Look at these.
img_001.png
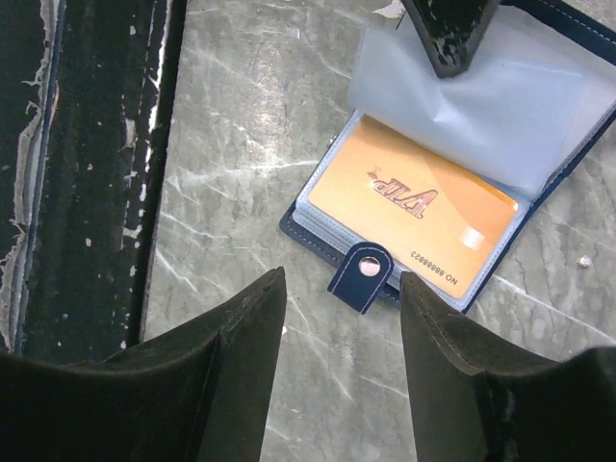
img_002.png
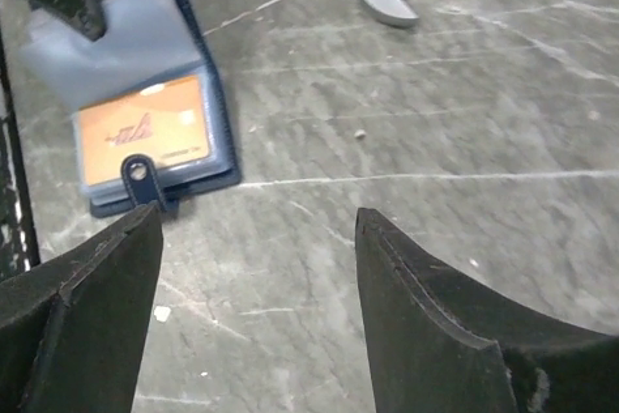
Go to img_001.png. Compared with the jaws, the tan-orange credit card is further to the right in the image.
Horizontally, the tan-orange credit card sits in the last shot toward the left.
